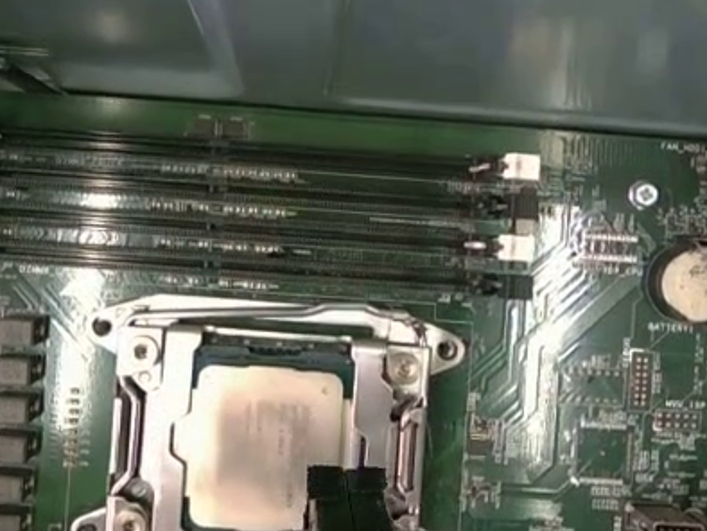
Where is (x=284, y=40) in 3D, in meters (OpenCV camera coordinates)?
(-0.013, -0.044, 0.136)

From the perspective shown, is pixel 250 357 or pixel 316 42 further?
pixel 250 357

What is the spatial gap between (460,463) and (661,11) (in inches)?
5.15

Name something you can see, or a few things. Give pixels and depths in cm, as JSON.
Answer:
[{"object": "cpu cover", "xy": [406, 388], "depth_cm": 19.2}]

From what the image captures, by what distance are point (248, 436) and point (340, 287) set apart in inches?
1.80

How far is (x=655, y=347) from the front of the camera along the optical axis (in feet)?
0.67

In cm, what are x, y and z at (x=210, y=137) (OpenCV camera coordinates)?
(-3.9, -3.5, 18.9)

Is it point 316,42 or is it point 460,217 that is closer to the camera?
point 316,42

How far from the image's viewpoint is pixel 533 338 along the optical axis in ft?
0.66

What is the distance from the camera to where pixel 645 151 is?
202 millimetres

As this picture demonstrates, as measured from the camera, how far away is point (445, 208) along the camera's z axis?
7.63 inches

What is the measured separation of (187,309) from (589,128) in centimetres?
12.0

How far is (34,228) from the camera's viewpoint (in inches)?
7.30

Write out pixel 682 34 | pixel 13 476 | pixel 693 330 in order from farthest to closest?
pixel 693 330, pixel 13 476, pixel 682 34

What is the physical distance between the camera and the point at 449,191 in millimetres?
194

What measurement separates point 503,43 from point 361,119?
0.07m

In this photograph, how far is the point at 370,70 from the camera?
0.16m

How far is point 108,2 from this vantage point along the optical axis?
124mm
